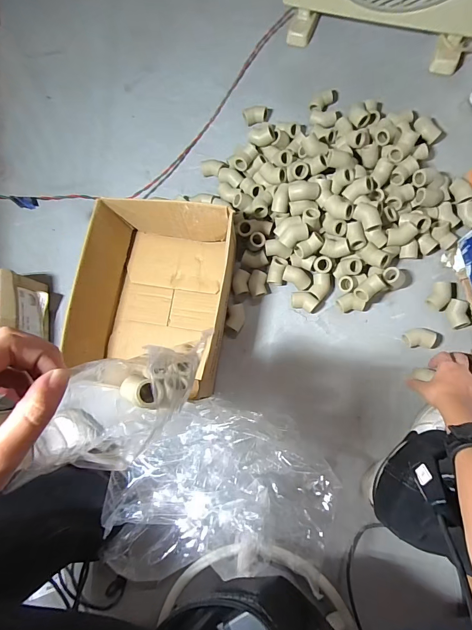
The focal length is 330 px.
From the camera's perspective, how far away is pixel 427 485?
340 millimetres

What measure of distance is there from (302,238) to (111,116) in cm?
48.8

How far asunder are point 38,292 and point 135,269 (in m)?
0.177

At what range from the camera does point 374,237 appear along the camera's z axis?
543 millimetres

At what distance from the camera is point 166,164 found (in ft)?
2.179

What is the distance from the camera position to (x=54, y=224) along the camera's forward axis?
651mm

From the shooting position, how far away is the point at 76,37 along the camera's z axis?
2.319ft

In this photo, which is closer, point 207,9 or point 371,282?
point 371,282

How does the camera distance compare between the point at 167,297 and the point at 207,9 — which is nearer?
the point at 167,297

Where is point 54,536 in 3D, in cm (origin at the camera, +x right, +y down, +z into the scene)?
(-20.4, 25.0, 36.8)

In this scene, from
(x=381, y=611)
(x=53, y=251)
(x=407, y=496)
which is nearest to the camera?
(x=407, y=496)

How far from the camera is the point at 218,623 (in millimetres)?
271

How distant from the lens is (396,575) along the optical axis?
484 millimetres

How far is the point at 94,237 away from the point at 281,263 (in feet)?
1.037

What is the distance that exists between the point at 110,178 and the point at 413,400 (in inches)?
27.30

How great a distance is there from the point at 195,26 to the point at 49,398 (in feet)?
2.768

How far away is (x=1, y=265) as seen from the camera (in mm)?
619

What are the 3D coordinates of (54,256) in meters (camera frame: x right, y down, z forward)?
(-0.360, -0.115, 0.648)

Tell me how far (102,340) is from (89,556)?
0.316 meters

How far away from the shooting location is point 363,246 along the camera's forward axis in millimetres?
549

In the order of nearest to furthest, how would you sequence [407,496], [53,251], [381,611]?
[407,496]
[381,611]
[53,251]

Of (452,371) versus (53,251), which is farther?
(53,251)

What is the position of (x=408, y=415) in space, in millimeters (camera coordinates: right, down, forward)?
(284, 164, 537)
